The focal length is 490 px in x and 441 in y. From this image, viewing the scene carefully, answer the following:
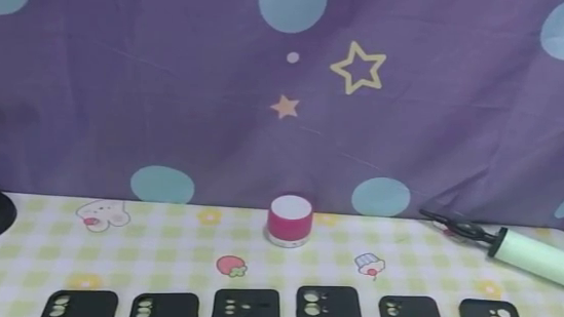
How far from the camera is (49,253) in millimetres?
623

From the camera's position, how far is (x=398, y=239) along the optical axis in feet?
2.260

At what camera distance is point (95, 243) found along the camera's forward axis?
0.644 metres

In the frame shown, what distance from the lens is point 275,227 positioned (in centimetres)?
64.6

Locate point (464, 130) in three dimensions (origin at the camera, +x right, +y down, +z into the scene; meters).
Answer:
(0.243, -0.042, 0.641)

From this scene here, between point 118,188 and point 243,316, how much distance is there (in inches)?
11.31

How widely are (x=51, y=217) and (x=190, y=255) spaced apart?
0.653 feet

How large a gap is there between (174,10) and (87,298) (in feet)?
1.193

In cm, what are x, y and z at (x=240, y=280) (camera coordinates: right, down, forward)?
(-5.1, 16.8, 59.6)

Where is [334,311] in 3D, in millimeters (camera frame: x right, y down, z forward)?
(62, 203, 562)

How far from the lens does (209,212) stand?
0.706 metres

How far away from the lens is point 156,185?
0.703 metres

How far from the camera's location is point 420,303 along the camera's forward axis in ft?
1.895

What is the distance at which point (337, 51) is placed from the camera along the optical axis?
0.598 m

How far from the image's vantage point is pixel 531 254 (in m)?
0.619

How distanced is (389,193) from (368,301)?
0.628 ft
